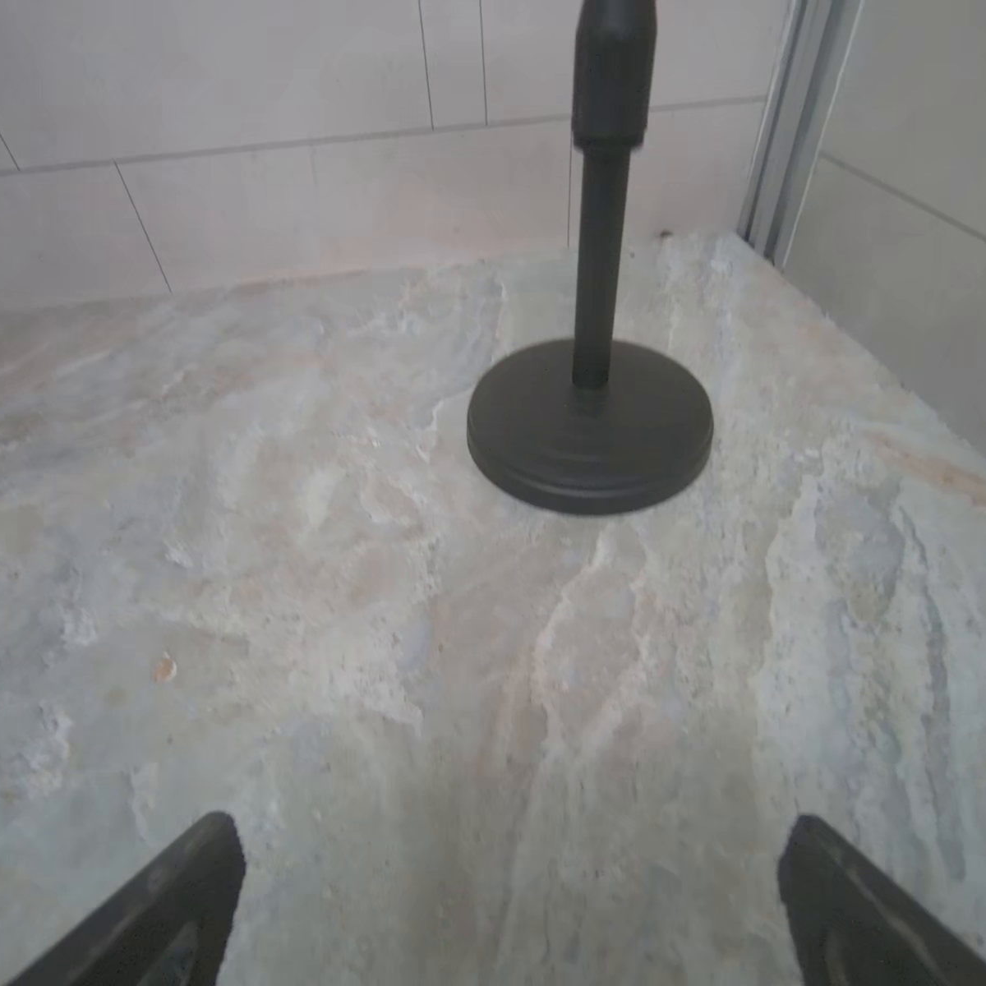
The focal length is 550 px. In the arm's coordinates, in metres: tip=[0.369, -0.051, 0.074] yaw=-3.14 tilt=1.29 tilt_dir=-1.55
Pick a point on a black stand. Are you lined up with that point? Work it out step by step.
Black stand: pixel (589, 427)
Going straight down, the gripper lands at: (522, 940)
Error right in the image ≈ 0.033 m
Error up in the image ≈ 0.170 m
Image right, in the arm's axes = (cos(yaw), sin(yaw)) = (cos(-3.14), sin(-3.14)) = (-1.000, -0.002)
Image up, in the arm's axes = (-sin(yaw), cos(yaw)) = (0.002, -1.000)
Move = error right · image right + error up · image up = 0.033 · (-1.000, -0.002) + 0.170 · (0.002, -1.000) = (-0.033, -0.170) m
New position = tip + move = (0.369, -0.051) + (-0.033, -0.170) = (0.336, -0.221) m
Distance to move = √((-0.033)² + (-0.170)²) = 0.173 m
Lined up (within 0.02 m)? 0.173 ≥ 0.02, so no
